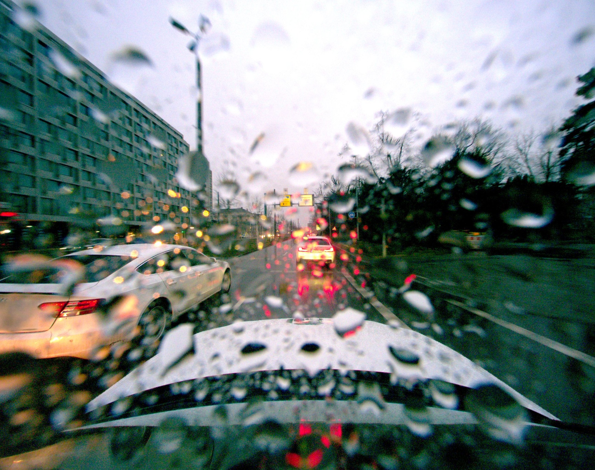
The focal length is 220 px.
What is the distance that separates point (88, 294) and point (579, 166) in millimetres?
42420

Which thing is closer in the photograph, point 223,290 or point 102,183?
point 223,290

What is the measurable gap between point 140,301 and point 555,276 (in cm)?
1131

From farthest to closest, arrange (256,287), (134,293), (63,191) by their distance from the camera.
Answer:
(63,191), (256,287), (134,293)

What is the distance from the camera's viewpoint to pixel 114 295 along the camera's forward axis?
251 centimetres

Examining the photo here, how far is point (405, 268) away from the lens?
10438 millimetres

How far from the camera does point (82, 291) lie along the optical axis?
2.29 metres

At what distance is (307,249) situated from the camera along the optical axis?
32.2ft

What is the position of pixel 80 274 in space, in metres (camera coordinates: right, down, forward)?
(-2.36, 0.43, 2.38)

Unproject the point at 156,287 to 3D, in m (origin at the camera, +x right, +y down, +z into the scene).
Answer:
(-2.01, 0.74, 3.09)

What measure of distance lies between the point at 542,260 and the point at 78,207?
5562cm

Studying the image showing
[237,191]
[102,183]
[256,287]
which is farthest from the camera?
[102,183]

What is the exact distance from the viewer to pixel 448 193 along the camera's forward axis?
38071 mm

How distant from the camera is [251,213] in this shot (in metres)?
28.1

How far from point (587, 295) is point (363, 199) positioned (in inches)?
689

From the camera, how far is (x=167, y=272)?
12.0 feet

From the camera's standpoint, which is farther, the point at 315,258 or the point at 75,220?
the point at 75,220

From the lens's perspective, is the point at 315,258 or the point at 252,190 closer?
the point at 315,258

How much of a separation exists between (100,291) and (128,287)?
0.30 m

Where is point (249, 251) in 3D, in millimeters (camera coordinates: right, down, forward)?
(-4530, 1547, 19241)

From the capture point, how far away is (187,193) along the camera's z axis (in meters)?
8.94

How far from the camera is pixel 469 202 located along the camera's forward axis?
39634 millimetres

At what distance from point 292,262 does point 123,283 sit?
288 inches
